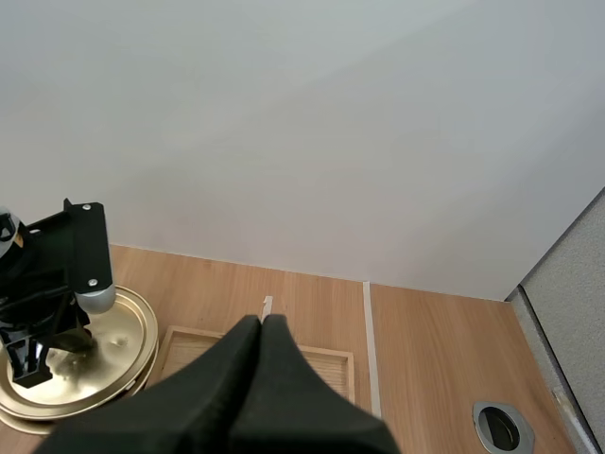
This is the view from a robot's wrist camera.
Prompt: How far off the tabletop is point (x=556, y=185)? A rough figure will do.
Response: 246 mm.

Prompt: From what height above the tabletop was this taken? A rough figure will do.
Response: 489 mm.

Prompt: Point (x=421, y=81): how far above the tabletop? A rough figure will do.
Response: 350 mm.

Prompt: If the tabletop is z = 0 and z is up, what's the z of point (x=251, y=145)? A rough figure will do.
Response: 235 mm.

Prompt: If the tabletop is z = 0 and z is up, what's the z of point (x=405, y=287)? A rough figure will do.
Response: 0 mm.

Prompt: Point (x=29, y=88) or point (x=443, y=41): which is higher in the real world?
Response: Point (x=443, y=41).

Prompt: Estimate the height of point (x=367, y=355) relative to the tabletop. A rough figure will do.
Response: 0 mm.

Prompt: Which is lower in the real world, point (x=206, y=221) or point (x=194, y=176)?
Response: Point (x=206, y=221).

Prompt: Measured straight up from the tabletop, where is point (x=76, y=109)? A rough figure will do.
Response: 248 mm.

